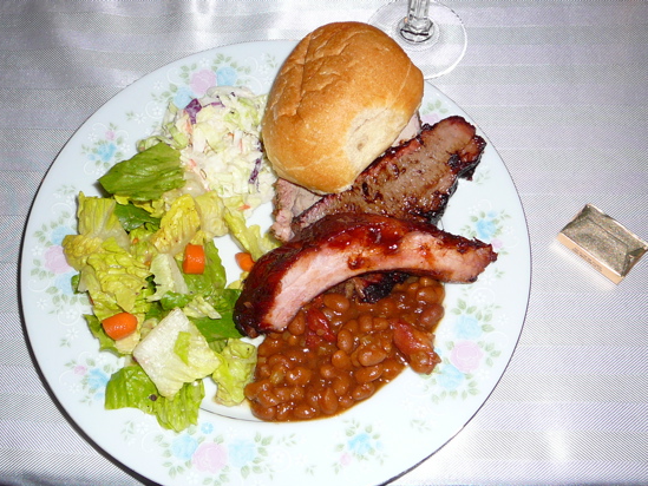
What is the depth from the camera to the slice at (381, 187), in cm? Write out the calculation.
Edges: (271, 230), (483, 152)
Real size across the line of sight: about 12.7 cm
Size in the image = sqrt((483 - 271)^2 + (230 - 152)^2) = 226 px
Focal length: about 760 px
Distance from the camera = focal length * real size / size in the image = 760 * 12.7 / 226 = 42.7 cm
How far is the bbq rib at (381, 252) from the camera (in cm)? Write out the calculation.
Edges: (234, 312), (493, 247)
Real size across the line of sight: about 14.1 cm
Size in the image = sqrt((493 - 234)^2 + (312 - 247)^2) = 267 px
Distance from the camera = focal length * real size / size in the image = 760 * 14.1 / 267 = 40.1 cm
